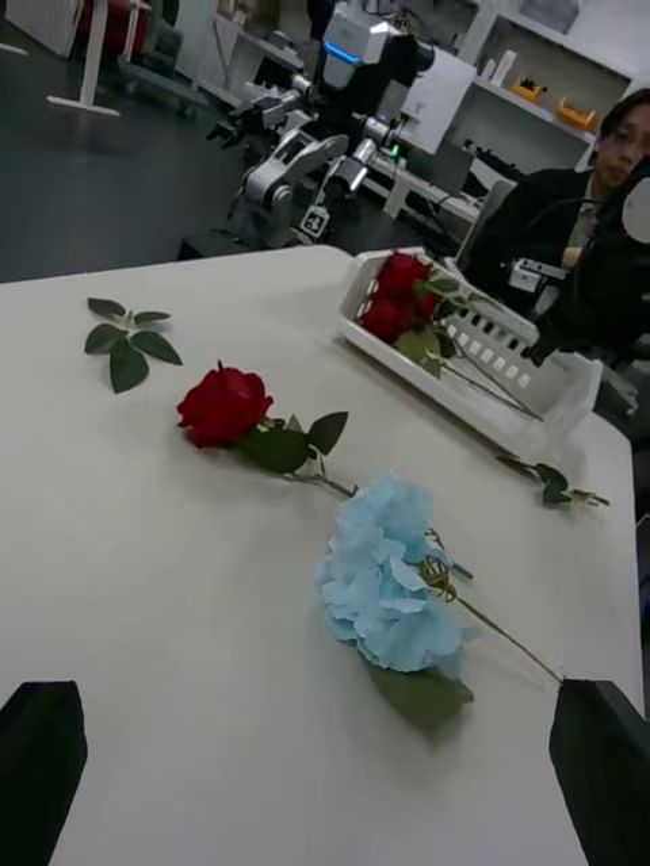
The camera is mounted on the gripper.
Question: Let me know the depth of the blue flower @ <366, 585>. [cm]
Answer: 38.0

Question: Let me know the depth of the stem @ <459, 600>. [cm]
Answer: 43.4

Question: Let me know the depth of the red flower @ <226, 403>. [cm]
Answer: 44.3

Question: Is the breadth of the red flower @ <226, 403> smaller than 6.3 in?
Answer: yes

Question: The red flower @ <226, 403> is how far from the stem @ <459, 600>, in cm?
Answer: 25.1

